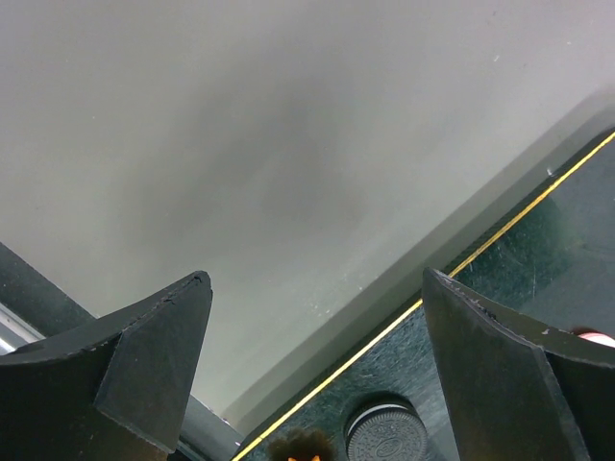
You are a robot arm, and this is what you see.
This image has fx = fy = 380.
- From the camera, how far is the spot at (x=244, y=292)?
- 7.7 in
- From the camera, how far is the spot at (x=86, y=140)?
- 6.8 in
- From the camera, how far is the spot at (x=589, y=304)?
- 8.6 in
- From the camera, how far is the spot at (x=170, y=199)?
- 7.2 in
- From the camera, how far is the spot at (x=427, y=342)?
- 8.3 in
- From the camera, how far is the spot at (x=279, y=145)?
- 7.2 in
